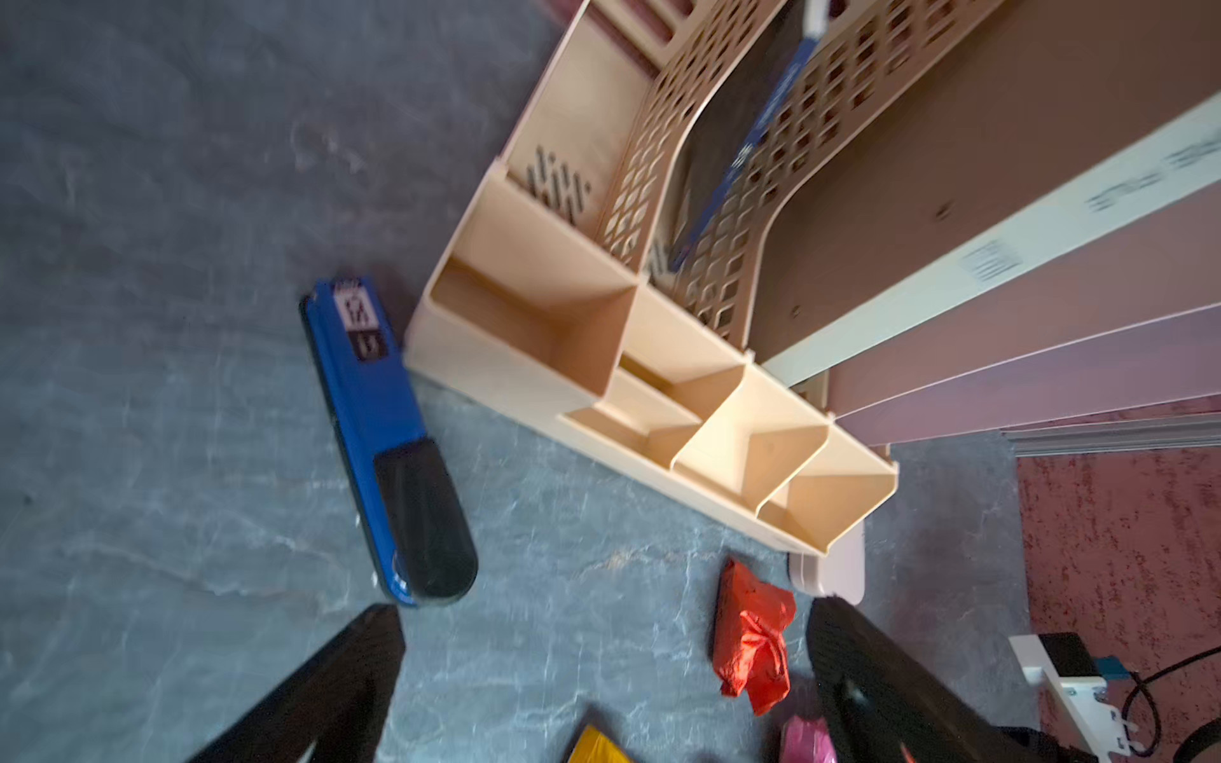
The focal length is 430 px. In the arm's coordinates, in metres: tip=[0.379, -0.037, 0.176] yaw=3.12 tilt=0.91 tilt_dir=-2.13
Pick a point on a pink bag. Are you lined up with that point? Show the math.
Pink bag: pixel (807, 737)
Where the gripper would land, going straight down: (471, 568)
Gap right in the picture ≈ 0.272 m
Gap up in the picture ≈ -0.133 m
Picture right, in the arm's axes = (cos(yaw), sin(yaw)) = (cos(3.12), sin(3.12)) = (-1.000, 0.022)
Picture up, in the arm's axes = (-sin(yaw), cos(yaw)) = (-0.022, -1.000)
Move = gap right × picture right + gap up × picture up = 0.272 × (-1.000, 0.022) + (-0.133) × (-0.022, -1.000) = (-0.269, 0.139) m
Target = tip + move = (0.379, -0.037) + (-0.269, 0.139) = (0.110, 0.102) m
Distance to move = √((-0.269)² + 0.139²) = 0.303 m
Lined up (within 0.02 m)? 0.303 ≥ 0.02, so no
